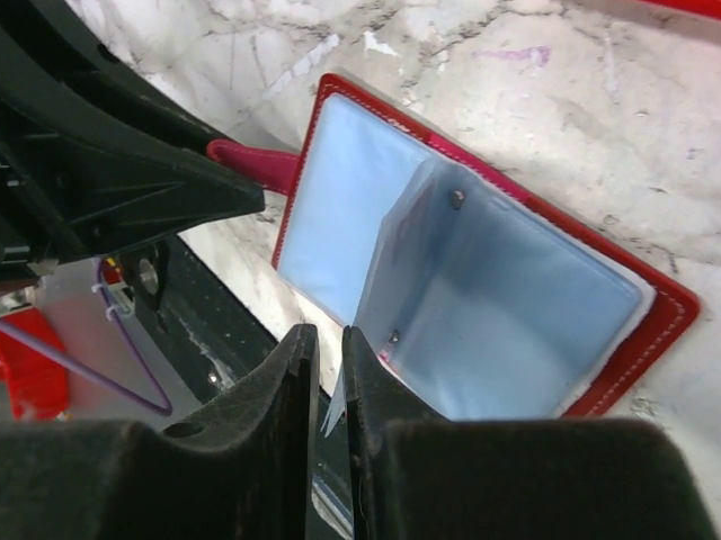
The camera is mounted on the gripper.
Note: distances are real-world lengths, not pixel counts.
the spot at pixel (x=301, y=174) → the spot at pixel (x=199, y=179) length: 4.4 cm
camera-to-spot at pixel (x=479, y=226) distance: 16.9 cm
farther target (the spot at pixel (x=668, y=282), the spot at pixel (x=336, y=250)): the spot at pixel (x=336, y=250)
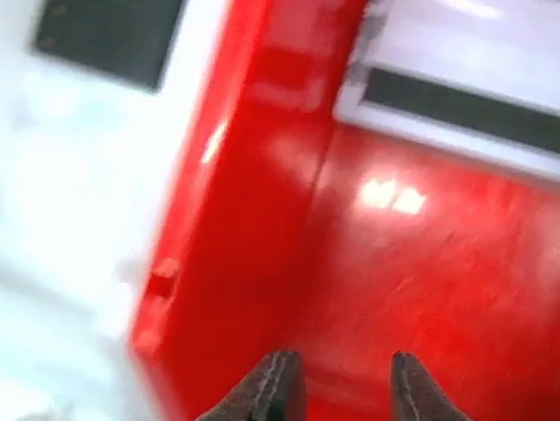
the spot at pixel (x=344, y=33) → the spot at pixel (x=449, y=363) length: 10.9 cm
camera-to-spot at pixel (x=424, y=347) distance: 21.8 cm
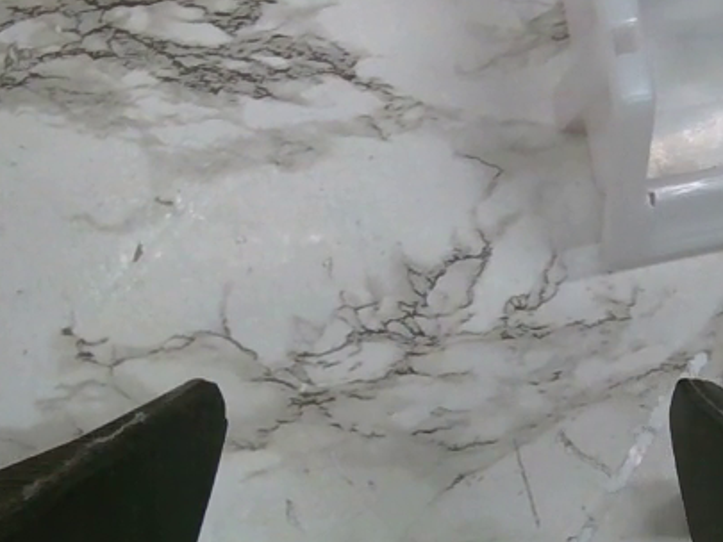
the spot at pixel (x=93, y=93) → the spot at pixel (x=422, y=318) length: 13.5 cm
camera-to-spot at pixel (x=108, y=353) distance: 27.9 cm
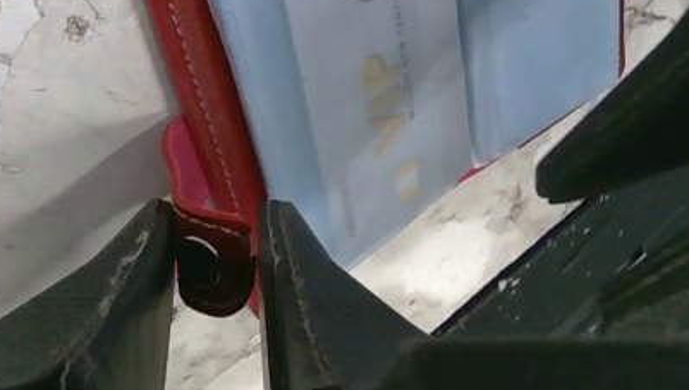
the spot at pixel (x=385, y=253) → the spot at pixel (x=571, y=239) length: 9.6 cm
camera-to-spot at pixel (x=640, y=217) distance: 31.9 cm
